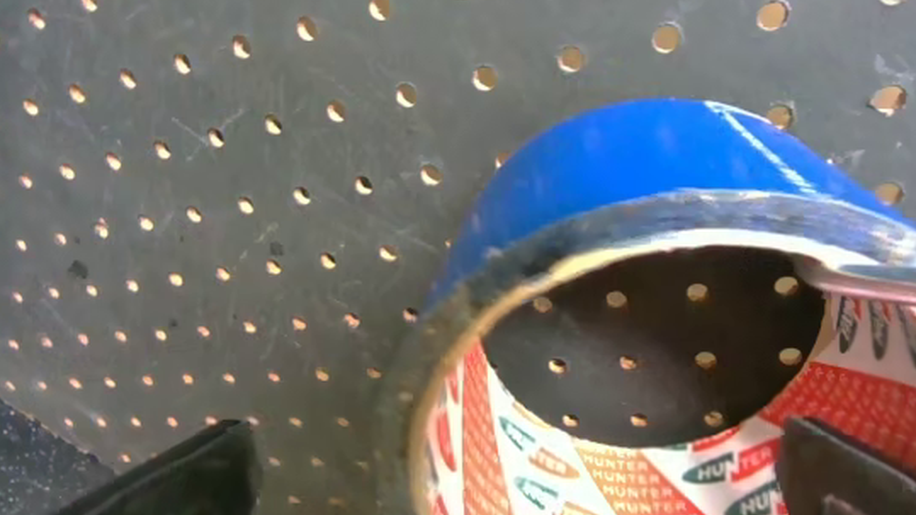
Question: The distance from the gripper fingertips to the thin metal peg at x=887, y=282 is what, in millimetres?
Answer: about 61 mm

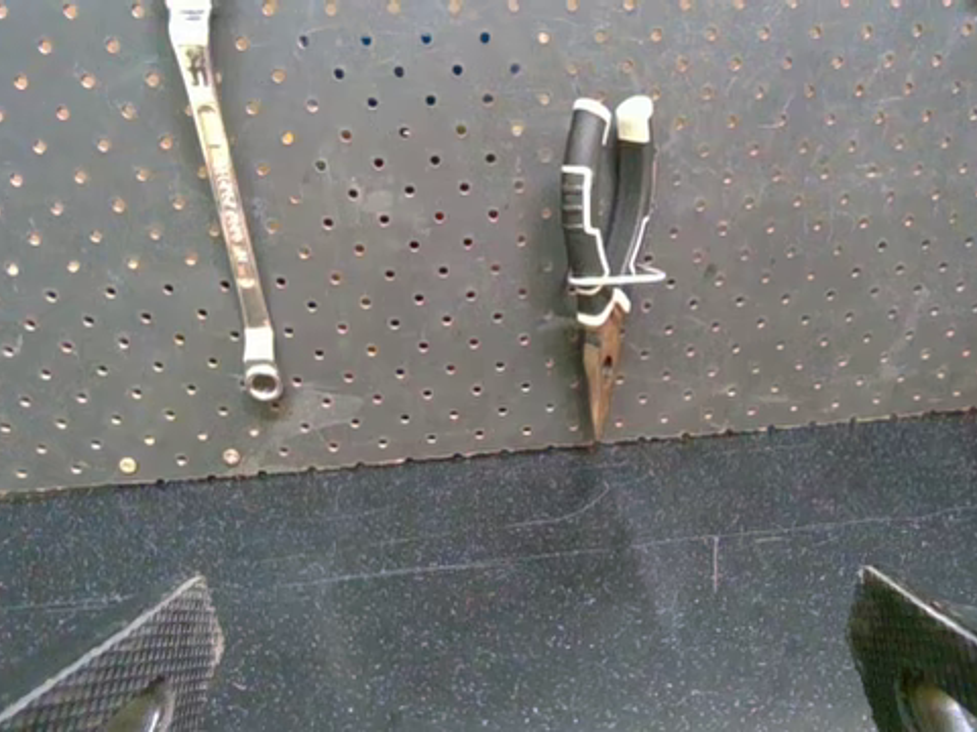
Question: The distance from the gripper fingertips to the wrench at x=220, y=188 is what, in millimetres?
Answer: about 257 mm

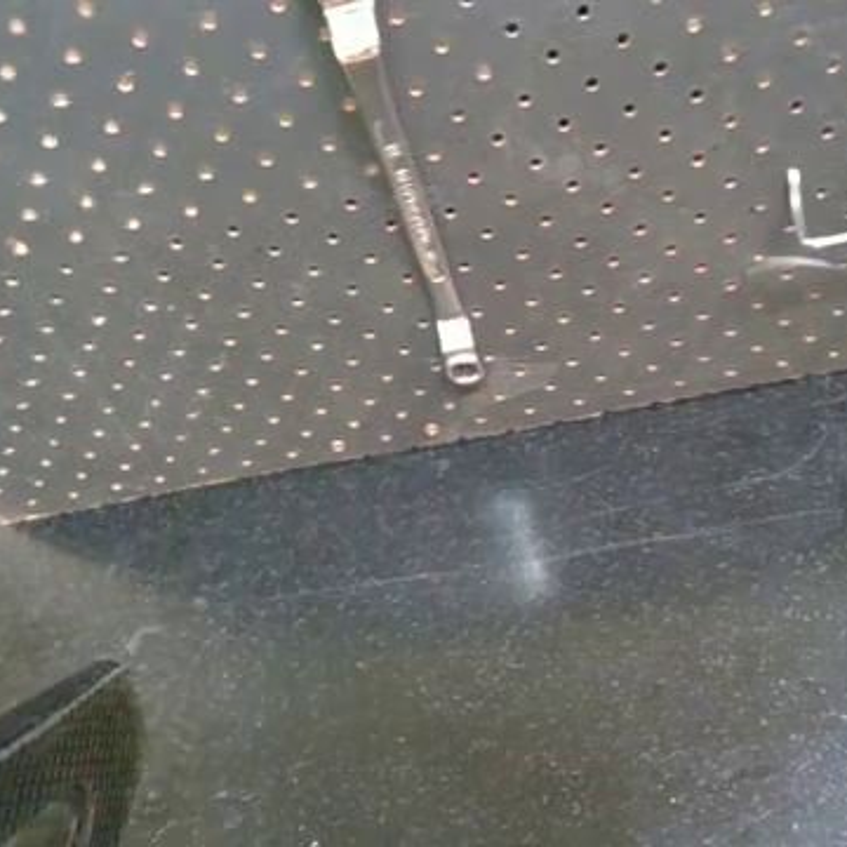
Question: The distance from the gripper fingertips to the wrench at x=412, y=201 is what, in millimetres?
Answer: about 250 mm

